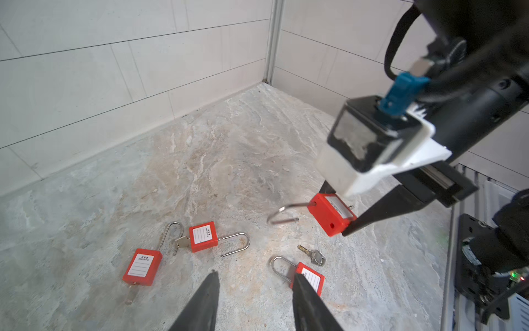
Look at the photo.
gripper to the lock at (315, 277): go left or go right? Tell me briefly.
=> right
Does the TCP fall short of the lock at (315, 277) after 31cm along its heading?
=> no
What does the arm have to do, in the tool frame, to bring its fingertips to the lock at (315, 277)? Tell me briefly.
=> Go 10.1cm right, 18.8cm down and 13.9cm forward.
